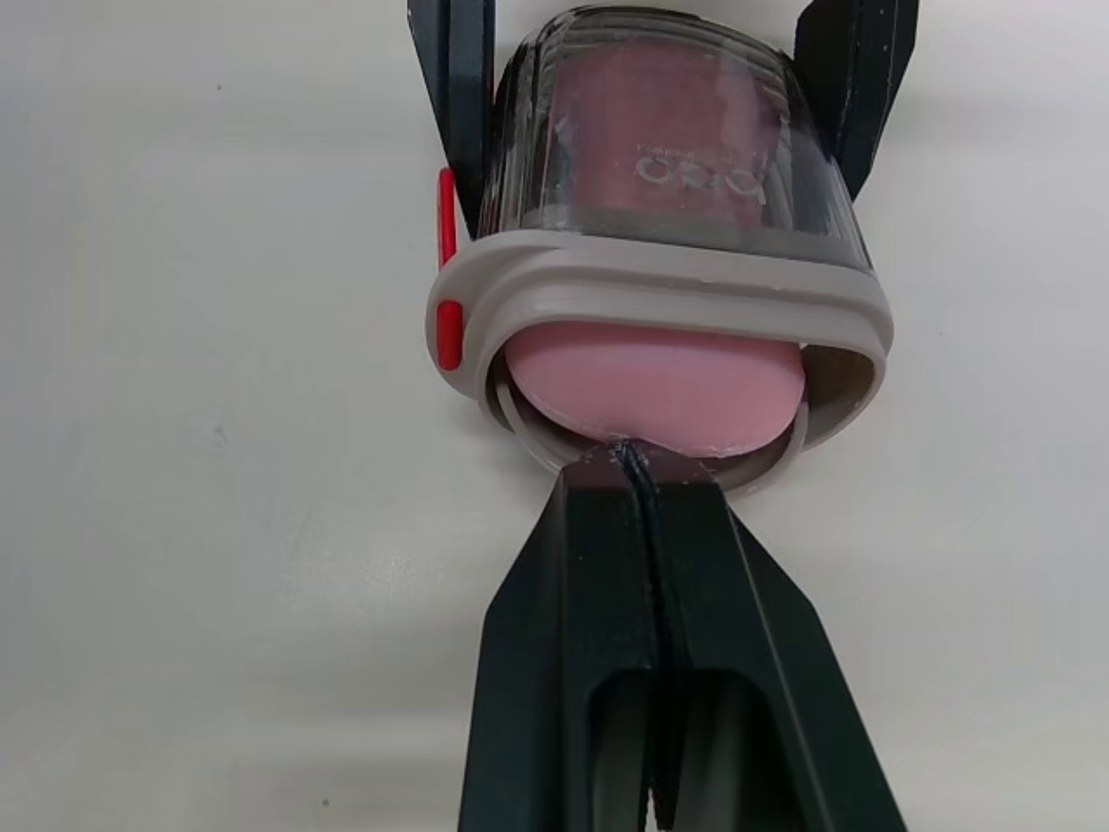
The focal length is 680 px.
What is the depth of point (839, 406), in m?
0.12
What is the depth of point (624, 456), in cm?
8.6
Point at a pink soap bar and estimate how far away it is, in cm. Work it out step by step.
Location: (661, 383)
Opposite edges: (512, 377), (797, 404)
Apparent size = sqrt((797 - 512)^2 + (404 - 377)^2) = 286 px
Physical size ≈ 4.5 cm
Depth = focal length * physical size / apparent size = 680 * 4.5 / 286 = 10.7 cm
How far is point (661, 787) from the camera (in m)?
0.07
